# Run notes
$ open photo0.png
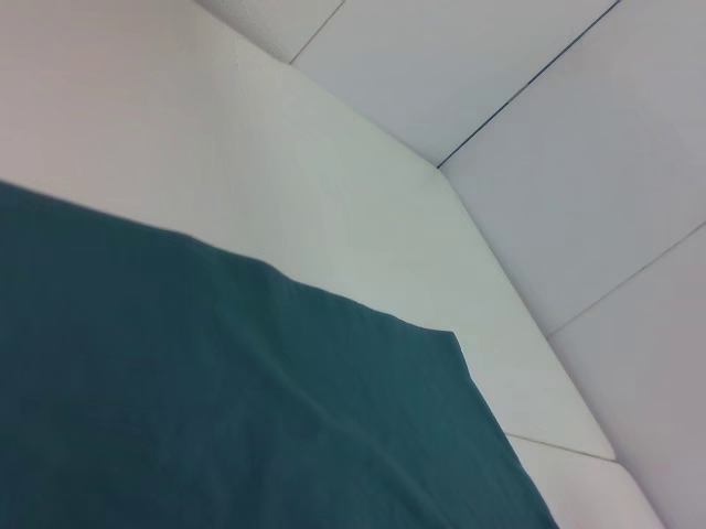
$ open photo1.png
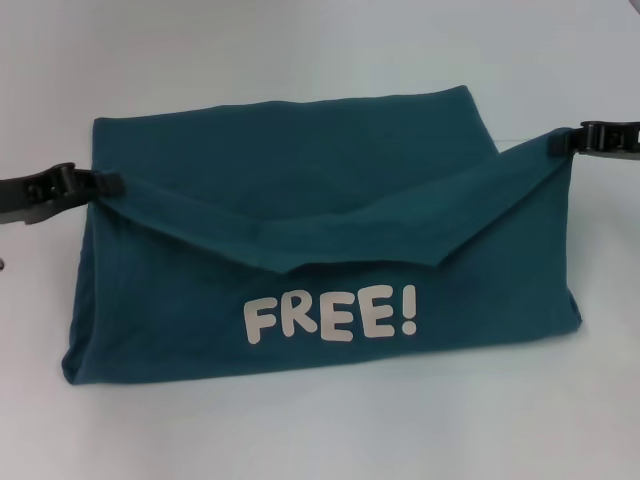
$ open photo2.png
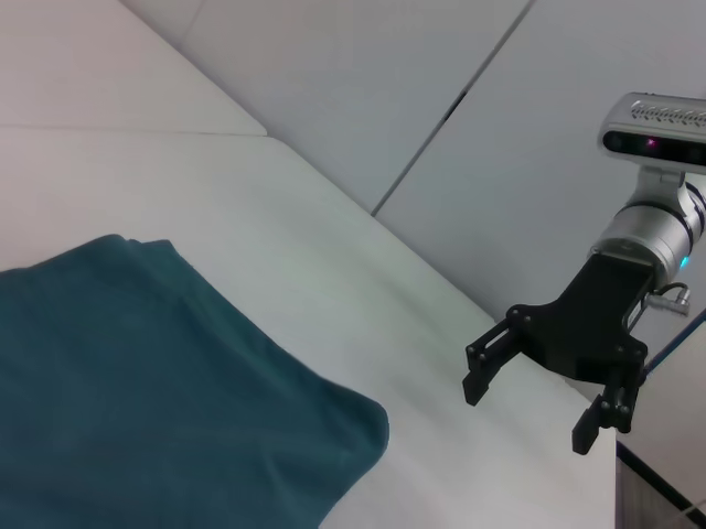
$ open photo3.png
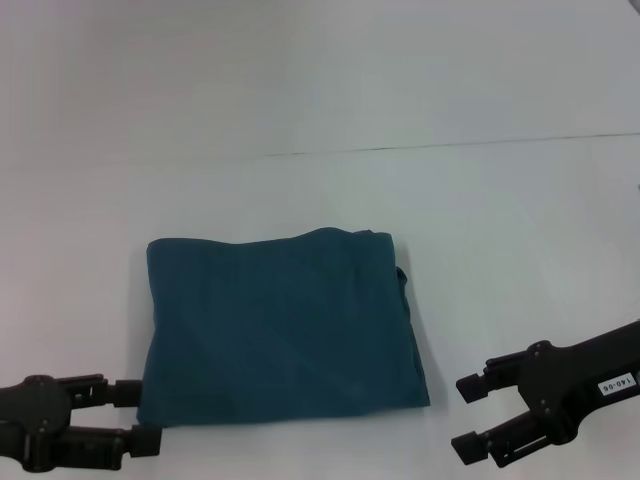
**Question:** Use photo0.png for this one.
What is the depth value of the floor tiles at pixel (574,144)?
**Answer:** approximately 104.1 cm

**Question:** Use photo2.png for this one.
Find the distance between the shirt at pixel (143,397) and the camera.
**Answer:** approximately 37.5 cm

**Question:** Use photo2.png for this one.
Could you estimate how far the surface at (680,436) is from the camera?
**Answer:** approximately 237.5 cm

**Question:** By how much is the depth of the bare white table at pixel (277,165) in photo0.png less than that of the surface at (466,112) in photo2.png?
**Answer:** 14.5 cm

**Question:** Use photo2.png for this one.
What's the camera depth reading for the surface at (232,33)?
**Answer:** approximately 94.1 cm

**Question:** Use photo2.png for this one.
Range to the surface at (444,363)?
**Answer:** approximately 65.9 cm

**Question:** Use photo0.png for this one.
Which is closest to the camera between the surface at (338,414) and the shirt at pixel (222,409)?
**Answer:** the shirt at pixel (222,409)

